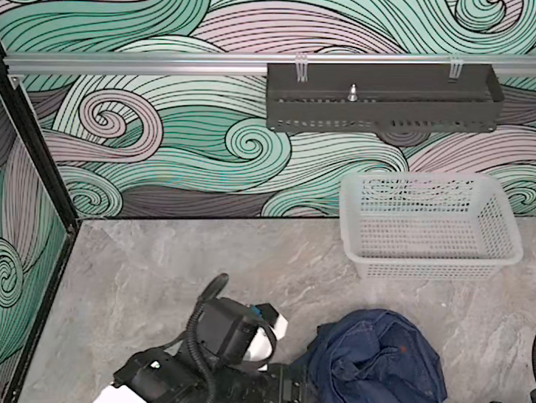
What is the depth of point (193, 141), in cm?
113.5
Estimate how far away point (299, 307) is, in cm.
108.8
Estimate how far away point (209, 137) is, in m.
1.129
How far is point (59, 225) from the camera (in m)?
1.253
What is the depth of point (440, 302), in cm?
110.3
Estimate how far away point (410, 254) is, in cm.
117.9
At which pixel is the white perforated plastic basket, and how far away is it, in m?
(396, 225), 1.239 m
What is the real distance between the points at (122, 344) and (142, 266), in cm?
19.4
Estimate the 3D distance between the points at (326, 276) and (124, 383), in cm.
66.8
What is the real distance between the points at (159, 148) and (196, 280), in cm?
29.3
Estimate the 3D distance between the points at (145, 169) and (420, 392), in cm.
74.3
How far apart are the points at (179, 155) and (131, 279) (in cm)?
28.6
